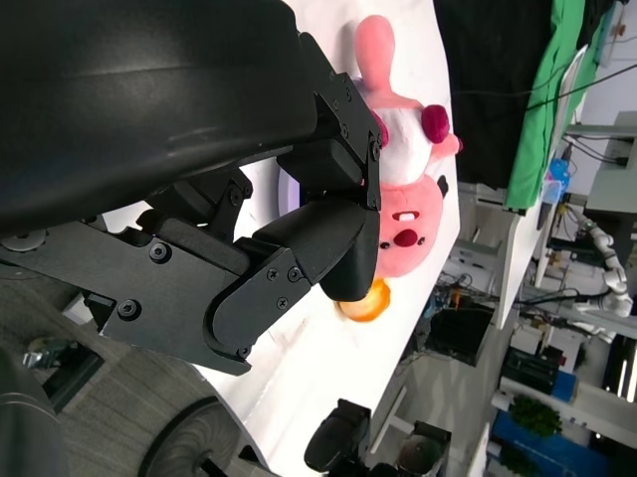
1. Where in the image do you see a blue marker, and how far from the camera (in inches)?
There isn't a blue marker in this view.
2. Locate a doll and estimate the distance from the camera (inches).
(403, 190), 15 in
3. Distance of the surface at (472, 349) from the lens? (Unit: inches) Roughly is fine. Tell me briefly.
104 in, roughly.
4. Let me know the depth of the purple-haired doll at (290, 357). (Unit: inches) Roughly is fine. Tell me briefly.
I can't see the purple-haired doll here.
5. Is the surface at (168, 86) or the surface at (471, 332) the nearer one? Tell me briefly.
I'd say the surface at (168, 86).
